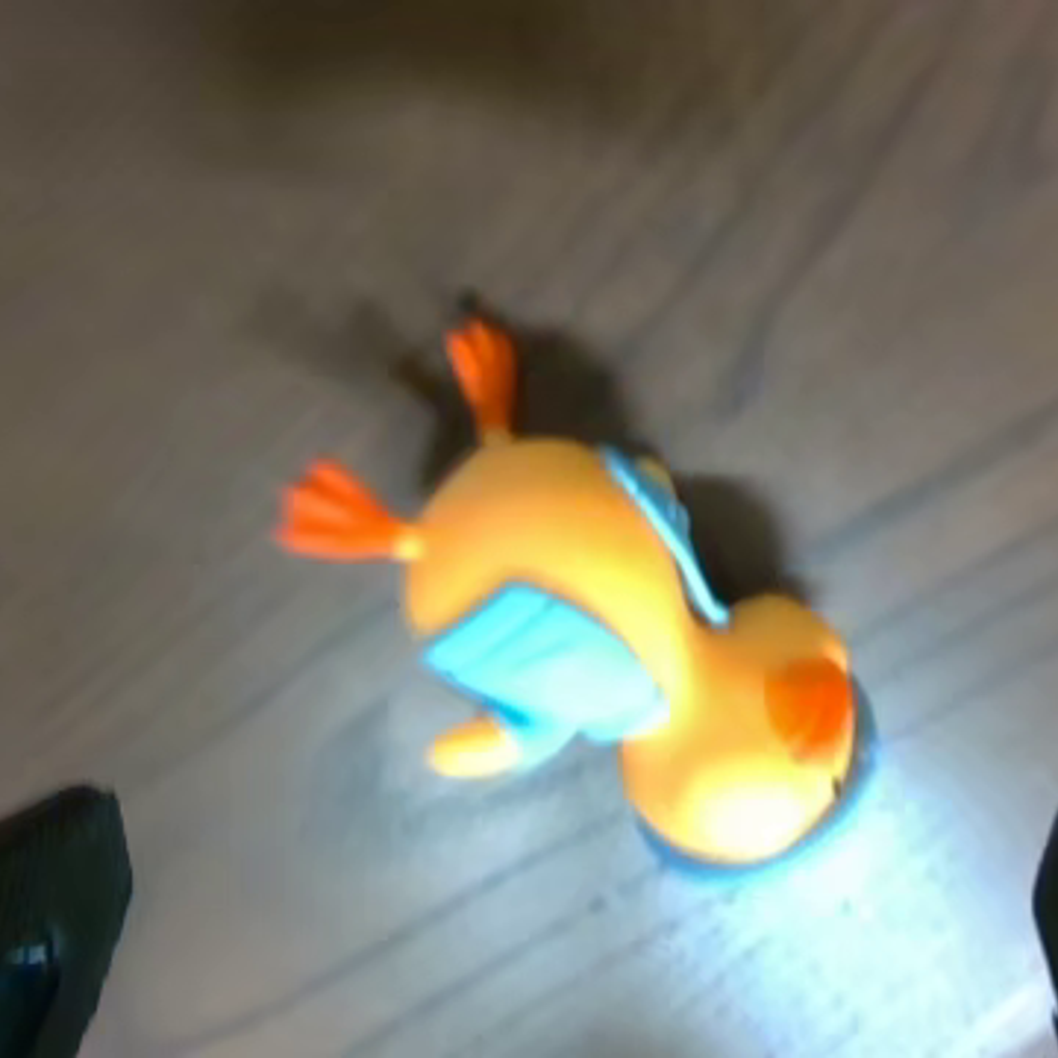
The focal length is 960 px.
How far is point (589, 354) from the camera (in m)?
0.200
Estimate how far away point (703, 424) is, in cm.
20.4
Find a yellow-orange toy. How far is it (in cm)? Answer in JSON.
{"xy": [571, 621], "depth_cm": 16.2}
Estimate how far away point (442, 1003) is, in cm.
24.2
